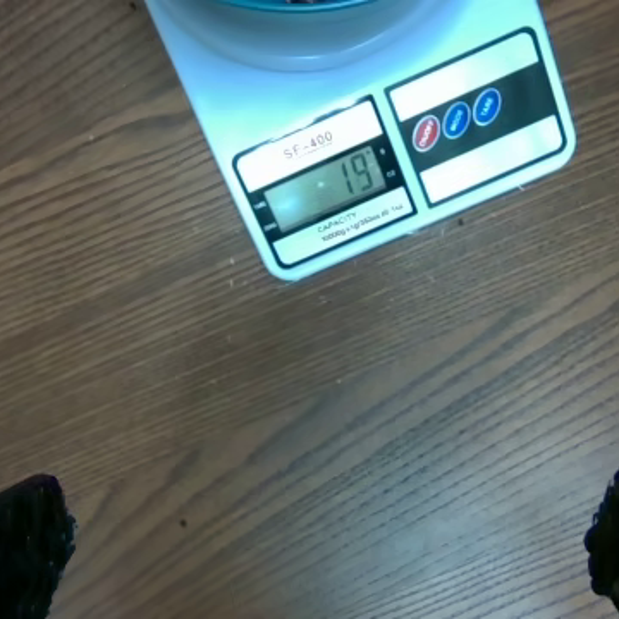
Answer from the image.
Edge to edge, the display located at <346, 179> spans 0.8 inches.
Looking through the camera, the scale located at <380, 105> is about 9.6 inches away.
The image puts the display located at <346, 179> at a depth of 9.9 inches.
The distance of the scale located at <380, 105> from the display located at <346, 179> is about 1.4 inches.
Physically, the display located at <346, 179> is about 2.0 inches in length.
